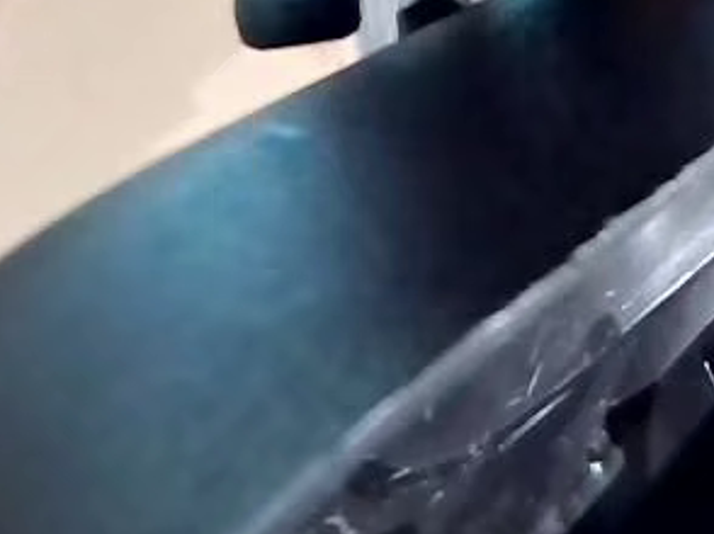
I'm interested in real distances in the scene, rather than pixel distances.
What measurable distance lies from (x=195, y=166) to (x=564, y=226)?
0.121ft

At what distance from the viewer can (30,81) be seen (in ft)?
1.02

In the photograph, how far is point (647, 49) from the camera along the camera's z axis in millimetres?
74

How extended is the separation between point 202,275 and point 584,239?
3.5cm

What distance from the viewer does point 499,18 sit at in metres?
0.08

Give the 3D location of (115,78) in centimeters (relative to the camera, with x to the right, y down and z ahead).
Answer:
(-10.5, -8.5, 34.5)

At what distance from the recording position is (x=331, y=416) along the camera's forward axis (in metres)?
0.07

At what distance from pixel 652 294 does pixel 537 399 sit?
1.8cm

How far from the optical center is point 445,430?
0.07 meters

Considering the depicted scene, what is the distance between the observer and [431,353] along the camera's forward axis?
0.06 meters

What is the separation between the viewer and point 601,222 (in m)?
0.07

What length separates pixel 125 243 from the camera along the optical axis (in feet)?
0.24

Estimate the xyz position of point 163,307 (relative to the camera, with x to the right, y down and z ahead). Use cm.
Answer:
(-1.7, 0.3, 7.2)

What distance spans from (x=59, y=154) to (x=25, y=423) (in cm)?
27.7

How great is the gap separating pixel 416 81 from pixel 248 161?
0.02 metres

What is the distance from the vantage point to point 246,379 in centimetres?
6.8

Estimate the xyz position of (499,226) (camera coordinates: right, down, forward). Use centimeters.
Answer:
(1.3, -0.4, 6.6)
